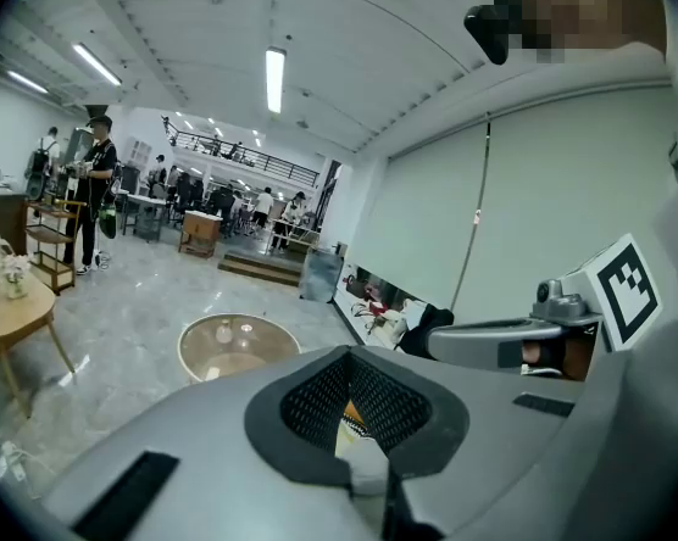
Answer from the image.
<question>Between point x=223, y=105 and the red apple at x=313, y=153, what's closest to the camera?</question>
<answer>I don't see the red apple anywhere in the frame.</answer>
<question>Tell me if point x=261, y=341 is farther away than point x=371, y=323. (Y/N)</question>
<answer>N</answer>
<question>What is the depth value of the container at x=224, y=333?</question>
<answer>0.80m</answer>
